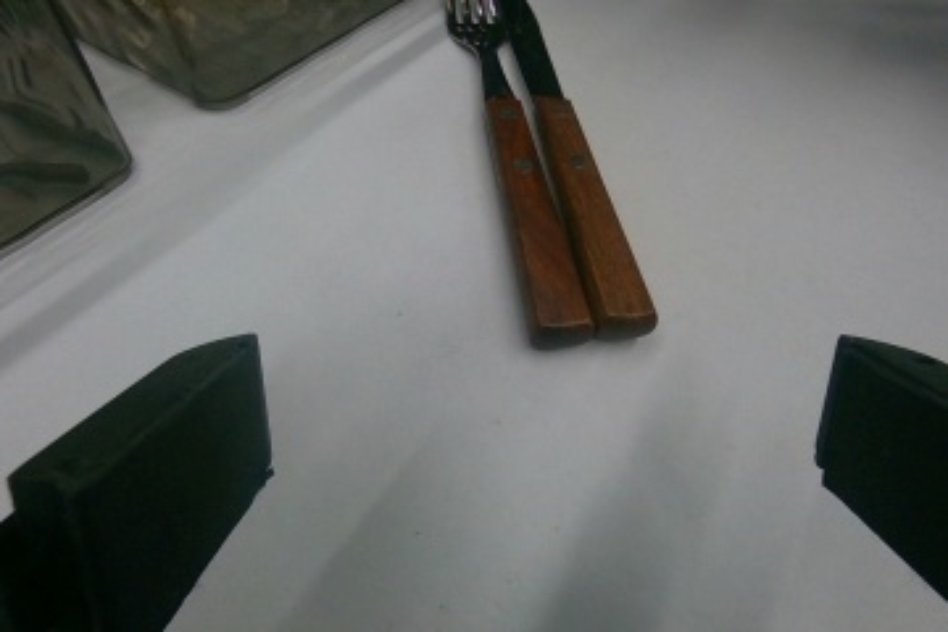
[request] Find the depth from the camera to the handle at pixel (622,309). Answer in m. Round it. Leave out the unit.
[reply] 0.14
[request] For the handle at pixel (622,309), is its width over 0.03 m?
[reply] no
